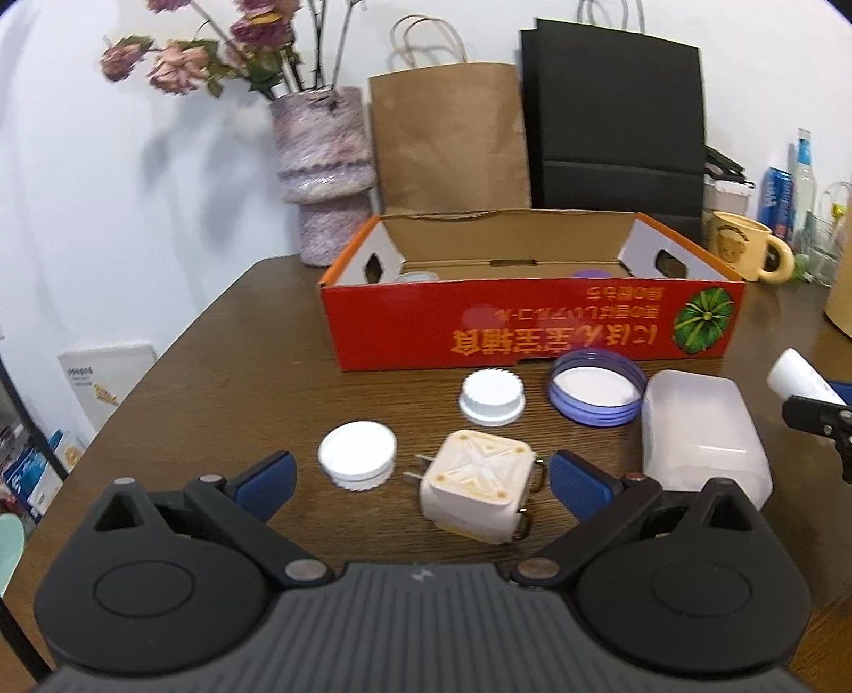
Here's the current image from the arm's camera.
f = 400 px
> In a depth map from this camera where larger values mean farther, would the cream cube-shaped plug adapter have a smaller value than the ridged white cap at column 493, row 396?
Yes
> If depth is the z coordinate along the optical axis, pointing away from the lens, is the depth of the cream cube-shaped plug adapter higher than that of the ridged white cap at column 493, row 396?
No
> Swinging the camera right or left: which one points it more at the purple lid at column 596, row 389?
Right
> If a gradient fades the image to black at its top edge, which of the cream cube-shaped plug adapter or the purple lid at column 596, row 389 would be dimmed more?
The purple lid
